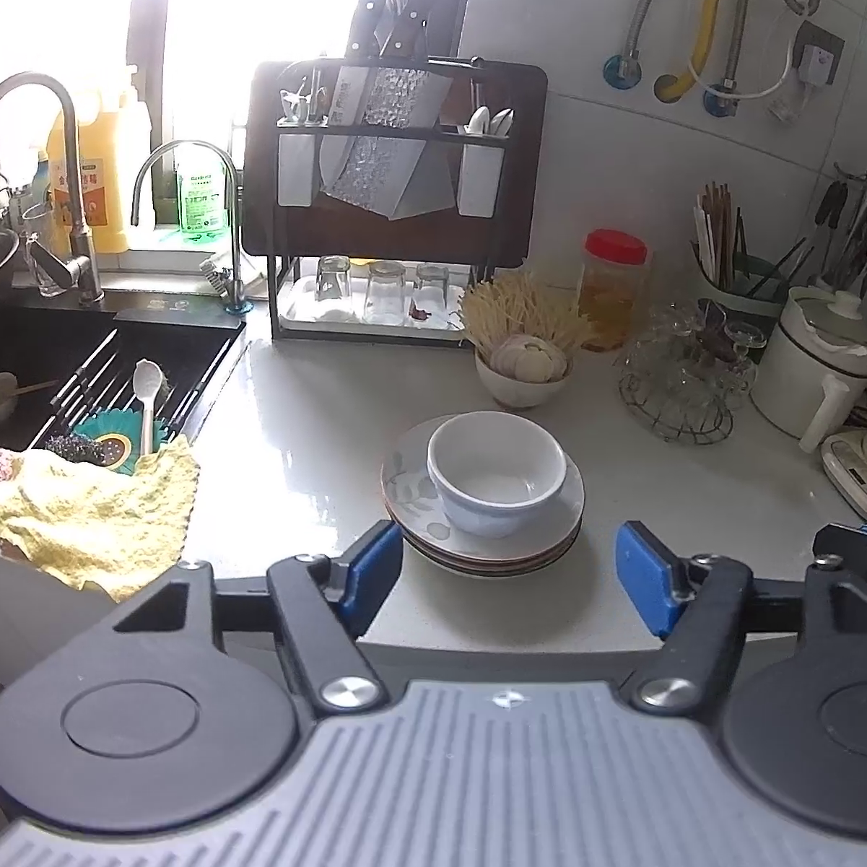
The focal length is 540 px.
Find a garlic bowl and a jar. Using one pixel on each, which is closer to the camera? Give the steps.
Garlic bowl: at (523, 376), depth ≈ 60.8 cm
Jar: at (613, 286), depth ≈ 77.8 cm
Compare the depths: 60.8 < 77.8
Answer: garlic bowl
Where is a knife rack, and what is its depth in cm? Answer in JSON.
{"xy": [390, 192], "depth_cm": 61.6}
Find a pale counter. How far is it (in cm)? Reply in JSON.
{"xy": [693, 488], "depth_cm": 61.1}
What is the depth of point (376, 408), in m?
0.627
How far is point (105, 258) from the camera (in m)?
0.751
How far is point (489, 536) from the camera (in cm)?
44.8
